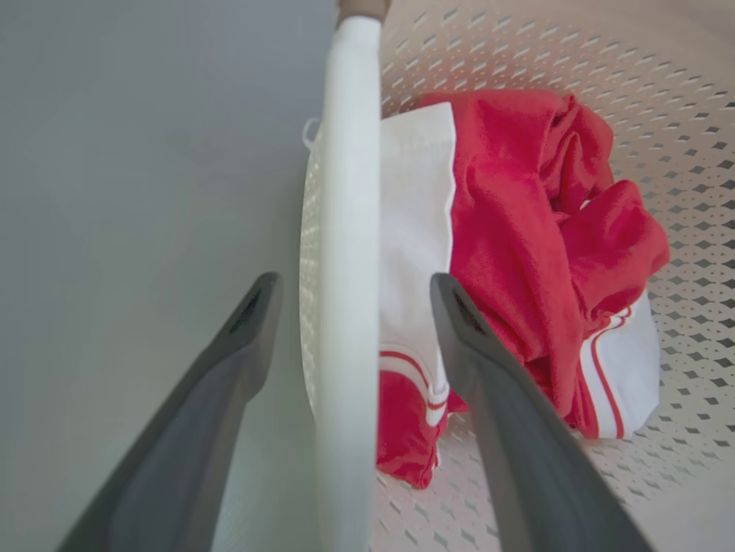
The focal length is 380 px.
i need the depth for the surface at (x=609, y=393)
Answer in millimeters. I'd estimate 195 mm.
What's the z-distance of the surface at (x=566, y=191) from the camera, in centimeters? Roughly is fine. About 17 cm from the camera.
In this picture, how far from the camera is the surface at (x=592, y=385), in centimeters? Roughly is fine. Somewhere near 19 cm.
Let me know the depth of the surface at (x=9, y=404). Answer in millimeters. 173 mm from the camera.
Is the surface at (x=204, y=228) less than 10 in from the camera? yes
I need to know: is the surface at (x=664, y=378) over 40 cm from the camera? no
